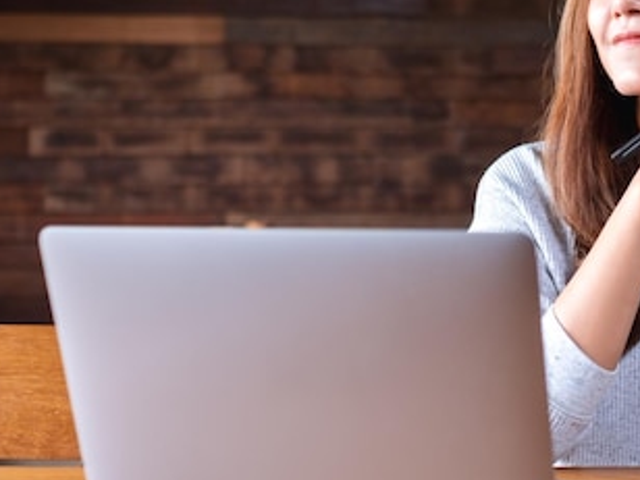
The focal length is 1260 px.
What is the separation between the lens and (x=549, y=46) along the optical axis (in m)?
5.49

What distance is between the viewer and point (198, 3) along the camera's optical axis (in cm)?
566

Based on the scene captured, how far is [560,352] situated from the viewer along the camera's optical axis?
135 cm

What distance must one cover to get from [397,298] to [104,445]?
29 centimetres

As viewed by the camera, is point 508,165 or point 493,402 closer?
point 493,402

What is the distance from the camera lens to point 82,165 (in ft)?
18.9

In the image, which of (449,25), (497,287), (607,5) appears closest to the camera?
(497,287)

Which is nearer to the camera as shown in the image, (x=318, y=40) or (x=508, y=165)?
(x=508, y=165)

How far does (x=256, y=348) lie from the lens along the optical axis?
2.88 feet

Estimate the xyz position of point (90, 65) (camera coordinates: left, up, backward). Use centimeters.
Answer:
(102, 78, -572)

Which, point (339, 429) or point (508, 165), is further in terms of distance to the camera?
point (508, 165)

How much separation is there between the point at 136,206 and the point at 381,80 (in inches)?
48.8

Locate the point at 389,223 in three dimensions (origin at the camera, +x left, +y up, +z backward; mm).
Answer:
(-314, 75, -5686)

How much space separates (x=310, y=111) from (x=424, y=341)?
4.93 m

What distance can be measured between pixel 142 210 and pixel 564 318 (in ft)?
14.9

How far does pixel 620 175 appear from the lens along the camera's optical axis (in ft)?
5.47

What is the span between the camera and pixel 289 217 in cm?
574

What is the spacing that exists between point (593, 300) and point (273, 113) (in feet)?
14.6

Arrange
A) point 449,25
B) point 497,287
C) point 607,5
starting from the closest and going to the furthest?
point 497,287 → point 607,5 → point 449,25

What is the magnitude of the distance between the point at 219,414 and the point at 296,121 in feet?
15.9

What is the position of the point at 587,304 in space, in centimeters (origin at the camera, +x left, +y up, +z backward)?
(-29, -7, -134)

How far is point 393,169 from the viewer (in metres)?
5.72

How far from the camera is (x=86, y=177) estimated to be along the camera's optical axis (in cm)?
577
